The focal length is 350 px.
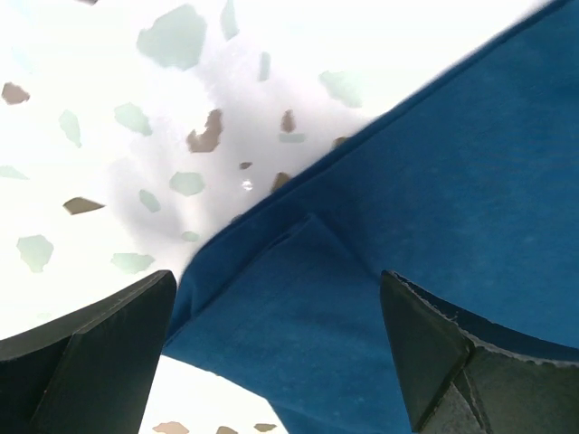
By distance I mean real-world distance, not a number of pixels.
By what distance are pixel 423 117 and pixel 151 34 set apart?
4.34 inches

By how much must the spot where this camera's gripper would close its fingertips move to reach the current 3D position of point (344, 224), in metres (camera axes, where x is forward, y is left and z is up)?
(0.011, -0.030, 0.022)

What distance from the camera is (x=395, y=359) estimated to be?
128mm

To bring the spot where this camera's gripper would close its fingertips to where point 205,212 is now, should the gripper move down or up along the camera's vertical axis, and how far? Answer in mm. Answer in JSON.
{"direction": "up", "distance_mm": 28}

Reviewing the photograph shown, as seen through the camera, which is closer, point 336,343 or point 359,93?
point 359,93

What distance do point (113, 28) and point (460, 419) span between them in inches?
6.60

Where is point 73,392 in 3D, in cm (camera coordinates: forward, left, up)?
(7.9, 5.0, -3.9)

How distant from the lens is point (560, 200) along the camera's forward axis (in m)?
0.151

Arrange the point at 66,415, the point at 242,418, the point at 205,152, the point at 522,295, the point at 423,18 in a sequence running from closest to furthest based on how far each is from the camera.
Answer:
the point at 66,415 < the point at 423,18 < the point at 205,152 < the point at 522,295 < the point at 242,418

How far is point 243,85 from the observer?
13.8cm

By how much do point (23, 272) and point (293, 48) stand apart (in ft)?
0.553

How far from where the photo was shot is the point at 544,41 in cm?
12.9

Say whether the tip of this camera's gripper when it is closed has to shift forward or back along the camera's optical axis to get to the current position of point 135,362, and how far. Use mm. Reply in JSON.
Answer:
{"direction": "back", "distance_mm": 38}

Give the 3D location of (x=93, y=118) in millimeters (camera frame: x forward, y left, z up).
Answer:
(145, 84, 42)

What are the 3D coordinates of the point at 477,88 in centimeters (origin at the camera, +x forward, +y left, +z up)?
(13.6, -7.1, 5.1)

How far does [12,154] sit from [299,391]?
183mm

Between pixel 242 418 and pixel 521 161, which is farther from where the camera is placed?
pixel 242 418

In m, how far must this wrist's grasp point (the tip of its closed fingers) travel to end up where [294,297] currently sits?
0.030

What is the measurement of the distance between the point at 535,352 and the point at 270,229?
0.370 feet

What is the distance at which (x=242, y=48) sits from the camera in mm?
133

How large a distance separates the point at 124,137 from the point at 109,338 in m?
0.088

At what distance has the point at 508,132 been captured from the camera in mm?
141

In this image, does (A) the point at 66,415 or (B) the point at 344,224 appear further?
(B) the point at 344,224

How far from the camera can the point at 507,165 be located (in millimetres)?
146

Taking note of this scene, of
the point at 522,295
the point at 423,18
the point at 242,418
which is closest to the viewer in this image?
the point at 423,18

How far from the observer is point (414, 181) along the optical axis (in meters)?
0.150

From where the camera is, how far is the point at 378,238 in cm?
16.1
